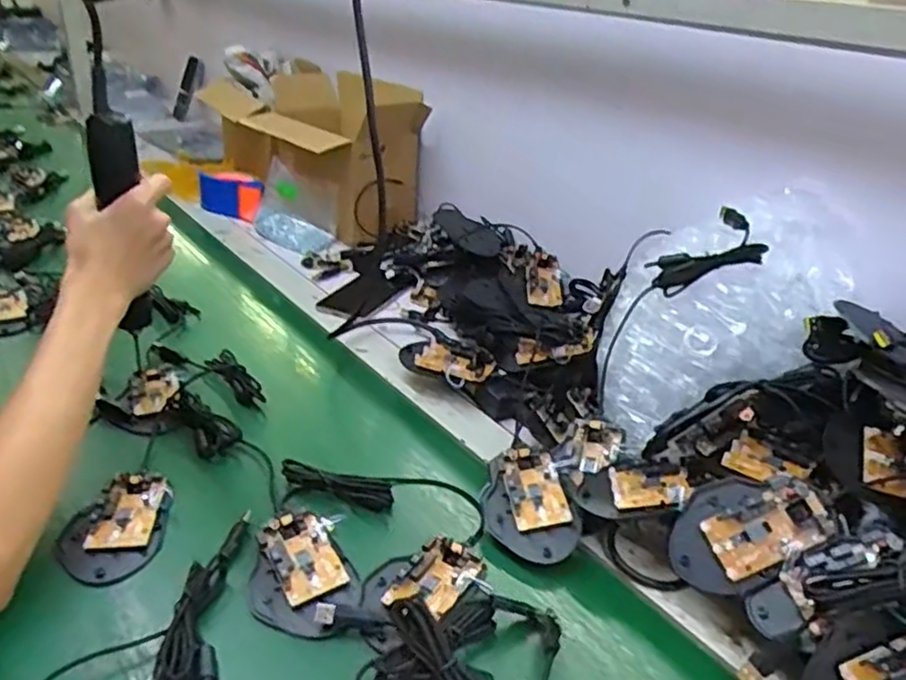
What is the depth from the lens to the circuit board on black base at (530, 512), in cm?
56.8
